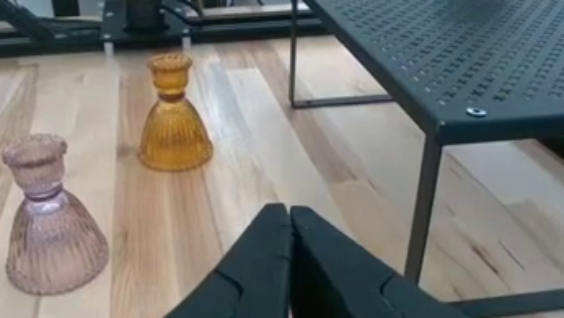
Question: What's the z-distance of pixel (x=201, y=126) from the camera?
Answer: Approx. 47.2 cm.

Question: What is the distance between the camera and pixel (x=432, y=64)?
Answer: Approx. 32.2 cm.

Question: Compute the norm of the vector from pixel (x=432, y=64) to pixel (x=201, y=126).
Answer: Approx. 22.3 cm.

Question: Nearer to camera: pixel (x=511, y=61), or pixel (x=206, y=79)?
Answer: Pixel (x=511, y=61).

